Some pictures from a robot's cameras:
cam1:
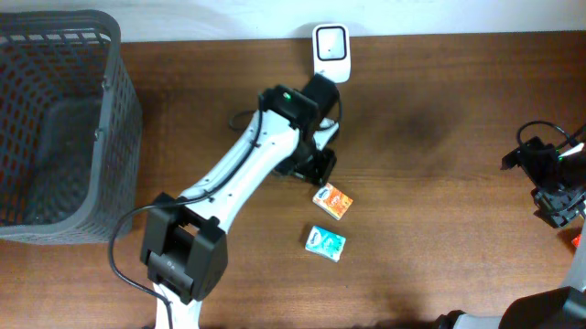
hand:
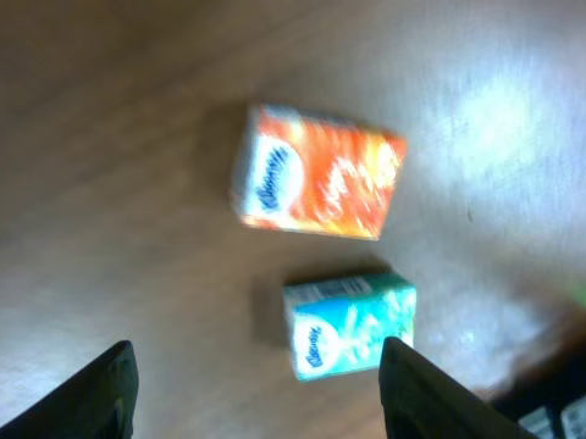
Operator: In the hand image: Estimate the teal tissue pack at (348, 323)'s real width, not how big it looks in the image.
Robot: ~7.5 cm
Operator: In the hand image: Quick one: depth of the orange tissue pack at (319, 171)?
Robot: ~18.2 cm
